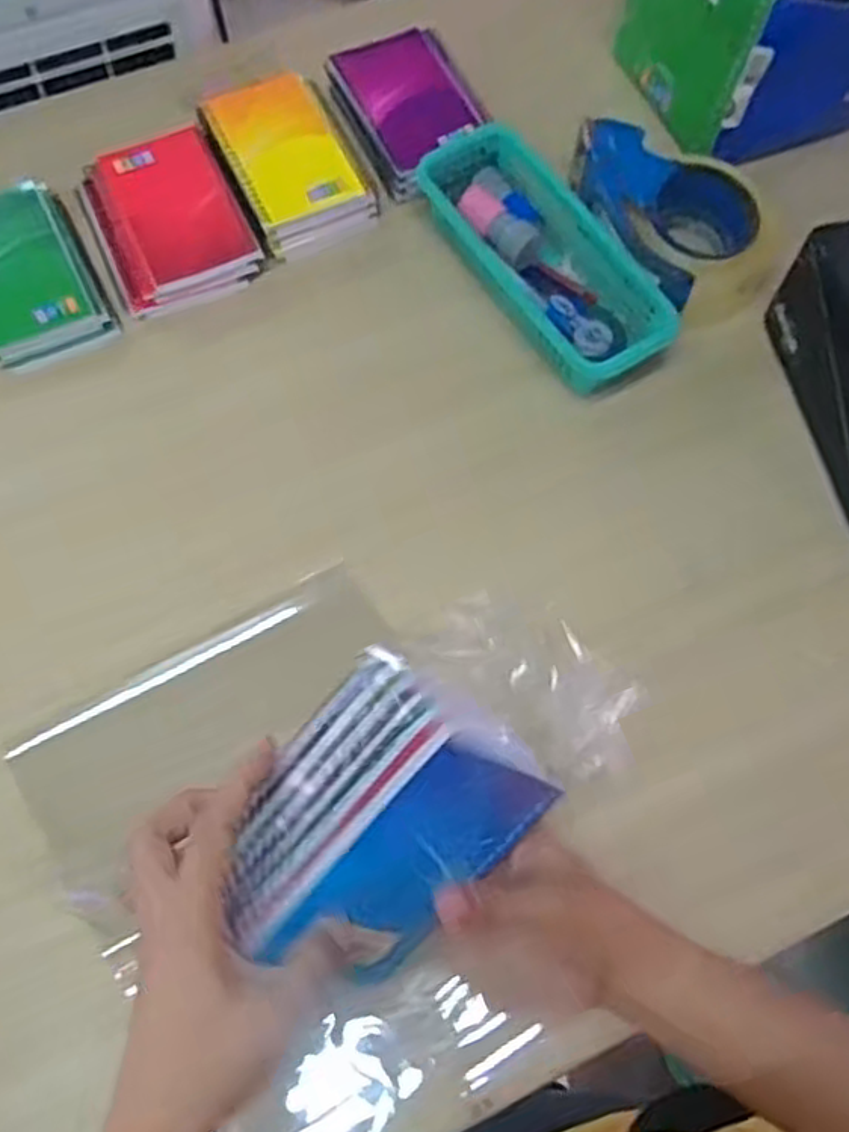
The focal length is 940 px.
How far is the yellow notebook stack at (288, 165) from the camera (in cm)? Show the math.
Edges: (250, 83), (331, 238)
Actual size ≈ 13.5 cm
Apparent size = √((331 − 250)² + (238 − 83)²) = 175 px
Distance = focal length × actual size / apparent size = 940 × 13.5 / 175 = 72.5 cm
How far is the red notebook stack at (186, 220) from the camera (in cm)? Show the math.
Edges: (143, 141), (202, 297)
Actual size ≈ 12.6 cm
Apparent size = √((202 − 143)² + (297 − 141)²) = 167 px
Distance = focal length × actual size / apparent size = 940 × 12.6 / 167 = 70.9 cm
